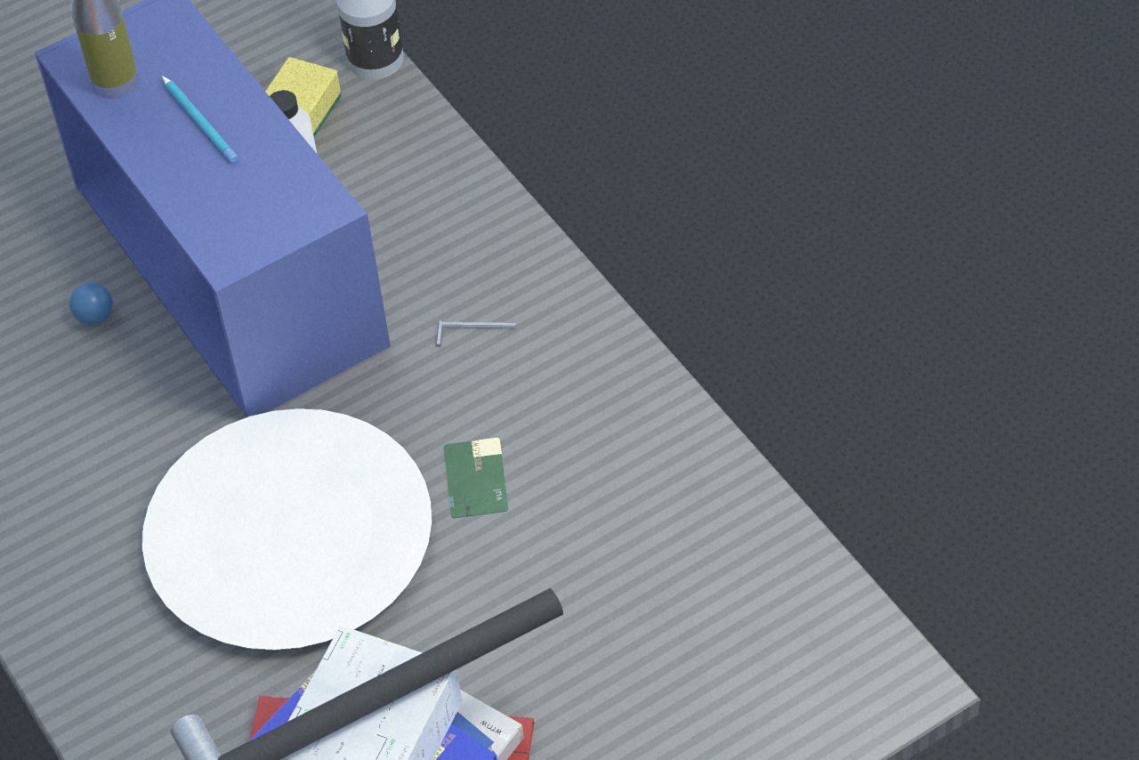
[request] What's the camera's distance to the plate at pixel (286,529) in meters?
[reply] 2.43 m.
[request] Using depth, how far is the pen at pixel (200,120) from the hex key at pixel (469,325) in meters?
[reply] 0.33 m.
[request] distance camera the ball at pixel (91,303)
[meters]
[reply] 2.57 m.
[request] How far from the camera would you say the hex key at pixel (469,325) is in meters?
[reply] 2.57 m.
[request] From where this photo was taken, how far away is the pen at pixel (200,120) in meters?
[reply] 2.48 m.
[request] 1.3 m — is point (84,87) closer than that to the camera? Yes or no?
[reply] No.
[request] Is point (95,672) more distant from the camera than 5.3 m? Yes or no?
[reply] No.
[request] From the camera's point of view, which is nearer: point (282,570) or point (881,230)?
[reply] Point (282,570).
